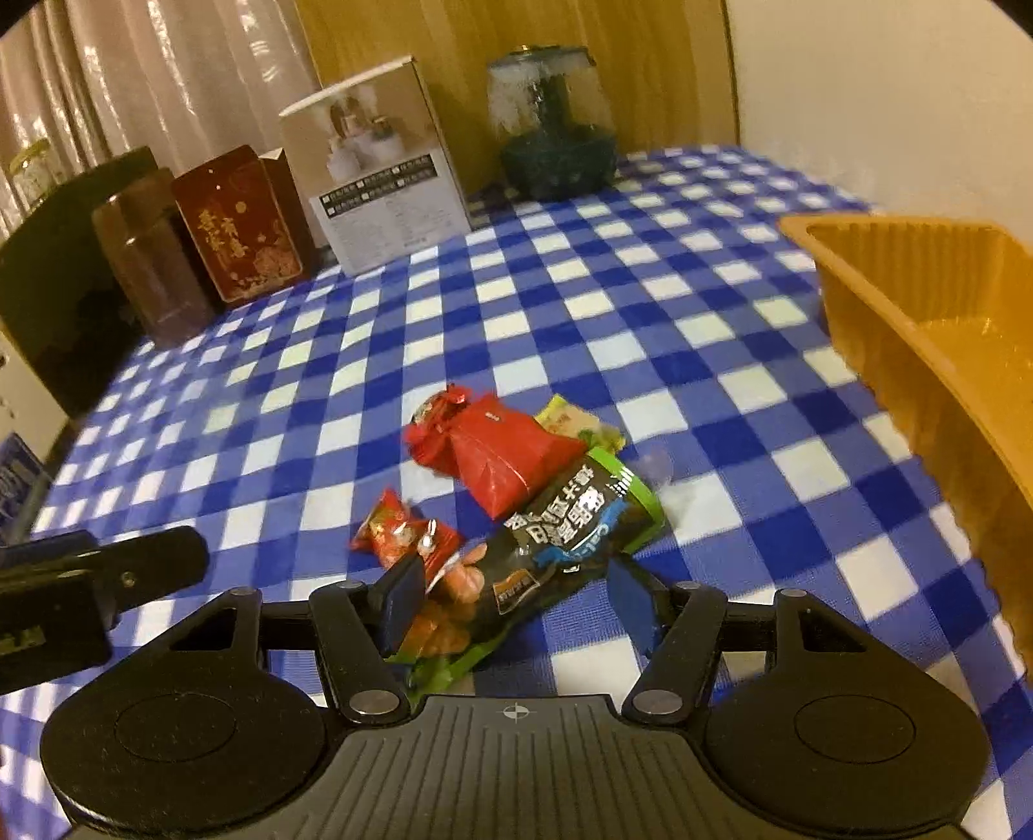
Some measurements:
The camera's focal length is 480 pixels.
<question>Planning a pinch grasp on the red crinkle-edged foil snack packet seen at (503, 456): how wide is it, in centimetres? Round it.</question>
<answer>4 centimetres</answer>
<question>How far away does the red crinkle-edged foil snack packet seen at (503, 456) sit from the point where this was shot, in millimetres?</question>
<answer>189 millimetres</answer>
